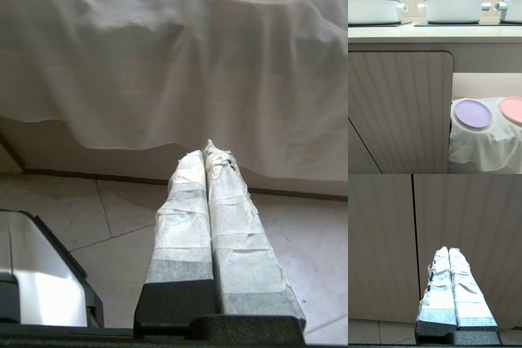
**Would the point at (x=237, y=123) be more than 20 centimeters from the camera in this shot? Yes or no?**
Yes.

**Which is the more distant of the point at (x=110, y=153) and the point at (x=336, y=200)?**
The point at (x=336, y=200).

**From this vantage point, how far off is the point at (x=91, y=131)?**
49.5 centimeters.

